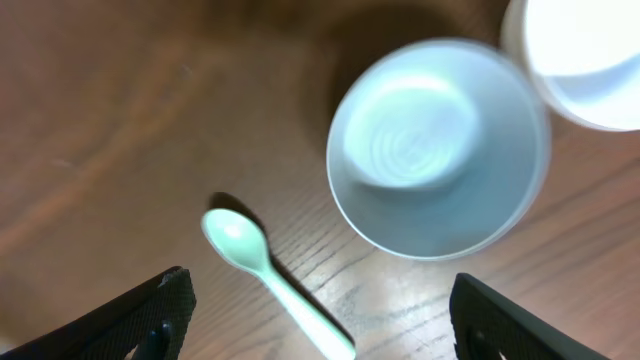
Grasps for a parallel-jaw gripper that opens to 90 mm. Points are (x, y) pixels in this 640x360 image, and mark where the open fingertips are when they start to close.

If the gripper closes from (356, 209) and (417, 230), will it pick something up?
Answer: No

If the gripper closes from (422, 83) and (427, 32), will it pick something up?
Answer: Yes

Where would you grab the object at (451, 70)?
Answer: [[402, 270], [411, 174]]

